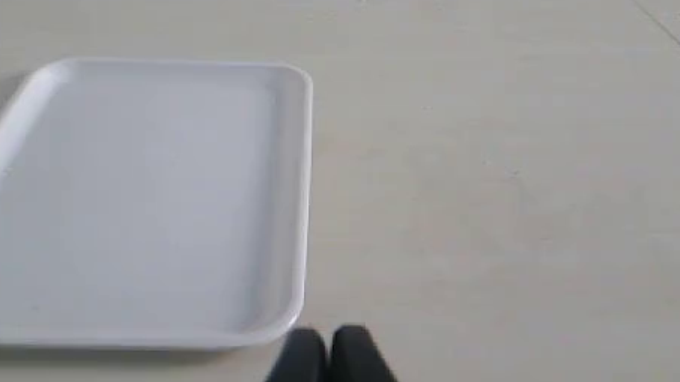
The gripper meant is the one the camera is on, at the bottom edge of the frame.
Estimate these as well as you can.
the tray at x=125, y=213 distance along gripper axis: 27.6 centimeters.
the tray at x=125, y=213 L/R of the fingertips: Left.
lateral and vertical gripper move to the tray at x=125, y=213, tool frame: Left by 11.2 centimeters; down by 8.6 centimeters.
